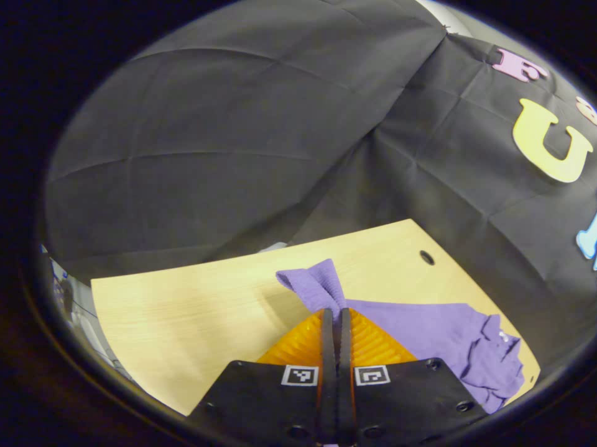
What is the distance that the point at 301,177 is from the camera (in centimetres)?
88.9

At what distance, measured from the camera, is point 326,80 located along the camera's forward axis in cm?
54.5

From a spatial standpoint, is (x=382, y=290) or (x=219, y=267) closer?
(x=219, y=267)

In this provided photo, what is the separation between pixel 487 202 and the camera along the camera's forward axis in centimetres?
43.2

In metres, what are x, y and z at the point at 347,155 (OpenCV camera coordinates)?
(0.235, -0.390, 0.922)

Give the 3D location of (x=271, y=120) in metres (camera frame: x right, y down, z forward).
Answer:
(-0.111, -0.407, 0.608)

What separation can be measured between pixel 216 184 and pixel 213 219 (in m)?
0.184

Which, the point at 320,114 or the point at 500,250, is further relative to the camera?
the point at 320,114

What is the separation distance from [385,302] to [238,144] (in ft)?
2.210

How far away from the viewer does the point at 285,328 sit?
197 millimetres

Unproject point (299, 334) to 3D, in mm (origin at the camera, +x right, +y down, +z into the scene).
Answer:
(-2, 70, 95)

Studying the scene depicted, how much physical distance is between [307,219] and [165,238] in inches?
31.25

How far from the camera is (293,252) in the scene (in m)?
0.292

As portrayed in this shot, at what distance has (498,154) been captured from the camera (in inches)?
14.72

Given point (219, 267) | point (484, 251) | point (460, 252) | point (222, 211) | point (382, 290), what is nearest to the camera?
point (219, 267)

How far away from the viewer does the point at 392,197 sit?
76.1cm

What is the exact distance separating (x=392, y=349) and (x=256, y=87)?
2.371 ft

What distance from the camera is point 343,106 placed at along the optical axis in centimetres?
66.8

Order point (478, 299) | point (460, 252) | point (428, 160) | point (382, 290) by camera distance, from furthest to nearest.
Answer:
1. point (428, 160)
2. point (460, 252)
3. point (478, 299)
4. point (382, 290)

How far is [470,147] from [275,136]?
0.722 m

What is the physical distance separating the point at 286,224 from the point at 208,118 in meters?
0.745

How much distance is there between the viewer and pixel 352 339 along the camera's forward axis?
8.5 centimetres

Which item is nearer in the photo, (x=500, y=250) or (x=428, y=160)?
(x=500, y=250)
